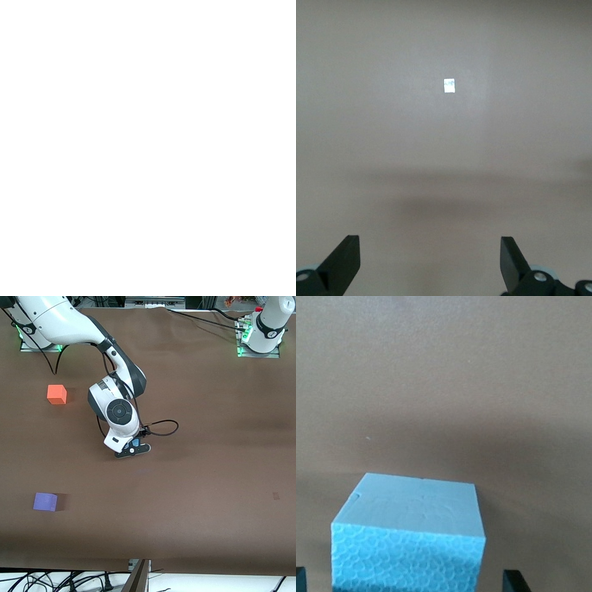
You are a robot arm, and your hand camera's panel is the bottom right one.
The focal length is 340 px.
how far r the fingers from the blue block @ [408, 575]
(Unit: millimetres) 45
